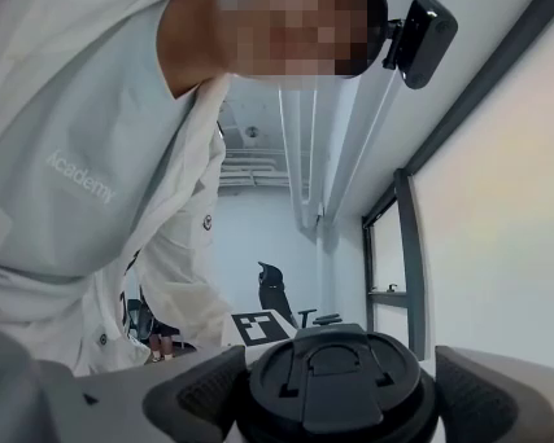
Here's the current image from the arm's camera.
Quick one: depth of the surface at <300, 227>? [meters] 3.133 m.
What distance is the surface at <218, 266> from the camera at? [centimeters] 319.1 cm.
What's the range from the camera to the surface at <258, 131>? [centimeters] 270.6 cm.
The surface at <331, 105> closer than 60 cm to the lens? No.
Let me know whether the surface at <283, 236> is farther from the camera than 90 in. Yes.
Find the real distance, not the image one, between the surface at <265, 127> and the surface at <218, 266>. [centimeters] 218.9 cm.
